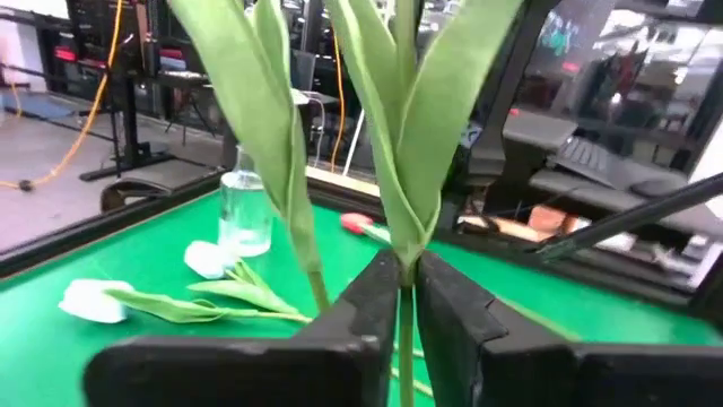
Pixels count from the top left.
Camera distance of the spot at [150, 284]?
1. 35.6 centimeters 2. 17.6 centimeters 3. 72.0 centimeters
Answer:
1
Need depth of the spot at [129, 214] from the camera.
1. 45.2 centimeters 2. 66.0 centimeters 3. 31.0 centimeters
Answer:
1
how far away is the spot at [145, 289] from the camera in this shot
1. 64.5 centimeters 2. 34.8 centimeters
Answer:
2
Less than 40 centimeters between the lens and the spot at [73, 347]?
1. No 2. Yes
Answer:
2
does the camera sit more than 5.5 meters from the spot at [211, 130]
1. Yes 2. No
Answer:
2
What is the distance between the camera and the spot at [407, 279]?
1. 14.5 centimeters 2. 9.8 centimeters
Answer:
2
